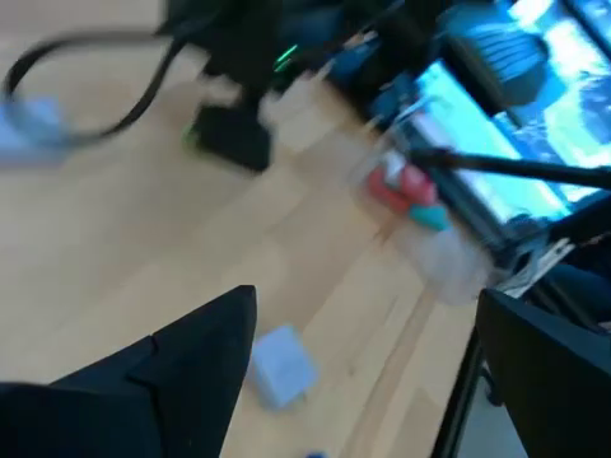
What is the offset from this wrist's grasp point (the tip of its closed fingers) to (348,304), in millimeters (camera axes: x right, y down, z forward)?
(31, 63, 339)

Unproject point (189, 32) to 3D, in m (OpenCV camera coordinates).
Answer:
(-0.076, -0.130, 0.276)

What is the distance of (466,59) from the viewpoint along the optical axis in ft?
2.73

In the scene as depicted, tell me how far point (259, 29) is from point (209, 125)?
0.339 feet

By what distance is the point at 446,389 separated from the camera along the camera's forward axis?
18.40 inches

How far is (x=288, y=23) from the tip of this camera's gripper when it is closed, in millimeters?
178

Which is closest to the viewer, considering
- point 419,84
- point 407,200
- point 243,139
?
point 243,139

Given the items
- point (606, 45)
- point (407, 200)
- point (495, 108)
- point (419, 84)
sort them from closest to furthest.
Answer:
point (407, 200), point (419, 84), point (495, 108), point (606, 45)

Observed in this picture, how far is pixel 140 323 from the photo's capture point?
1.068 ft

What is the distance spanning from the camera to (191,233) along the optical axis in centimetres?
38.6

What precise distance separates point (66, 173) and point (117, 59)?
0.15 m

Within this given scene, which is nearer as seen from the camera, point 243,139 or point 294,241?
point 243,139

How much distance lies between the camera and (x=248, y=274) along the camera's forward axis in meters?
0.40

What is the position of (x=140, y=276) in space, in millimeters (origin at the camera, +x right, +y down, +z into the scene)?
(-134, 39, 343)

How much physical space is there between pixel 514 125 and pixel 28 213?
844mm

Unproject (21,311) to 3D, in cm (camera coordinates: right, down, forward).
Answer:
(-19.4, 5.6, 28.8)

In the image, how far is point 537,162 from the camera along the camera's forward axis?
1.807 ft

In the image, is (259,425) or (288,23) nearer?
(288,23)

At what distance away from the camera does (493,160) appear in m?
0.58

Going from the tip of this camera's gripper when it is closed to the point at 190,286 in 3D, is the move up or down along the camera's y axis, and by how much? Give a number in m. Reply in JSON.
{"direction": "down", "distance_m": 0.030}

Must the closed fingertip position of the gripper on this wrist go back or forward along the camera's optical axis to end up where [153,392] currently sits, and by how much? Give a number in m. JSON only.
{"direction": "back", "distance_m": 0.050}

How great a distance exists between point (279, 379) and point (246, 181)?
21.4cm

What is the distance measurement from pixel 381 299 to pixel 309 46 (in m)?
0.31

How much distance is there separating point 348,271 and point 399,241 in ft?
0.37

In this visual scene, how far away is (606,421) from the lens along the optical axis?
0.06 m

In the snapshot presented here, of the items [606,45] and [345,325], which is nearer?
[345,325]

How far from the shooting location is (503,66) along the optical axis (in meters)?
0.88
